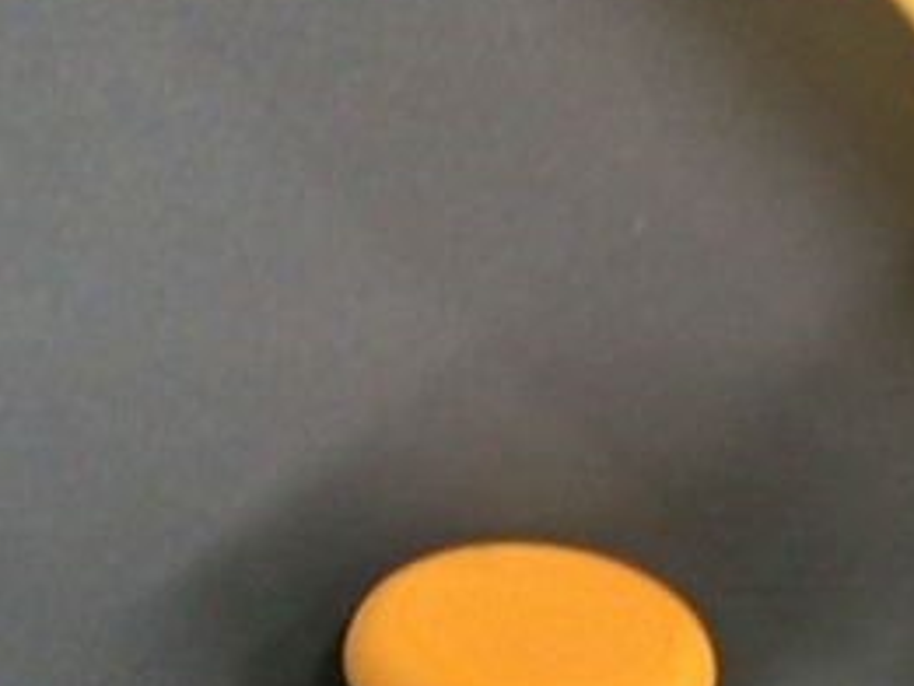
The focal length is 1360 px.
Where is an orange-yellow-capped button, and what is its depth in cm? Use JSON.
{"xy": [523, 663], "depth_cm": 13.4}
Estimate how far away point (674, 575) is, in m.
0.164
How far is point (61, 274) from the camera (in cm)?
14.6
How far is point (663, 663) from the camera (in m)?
0.137
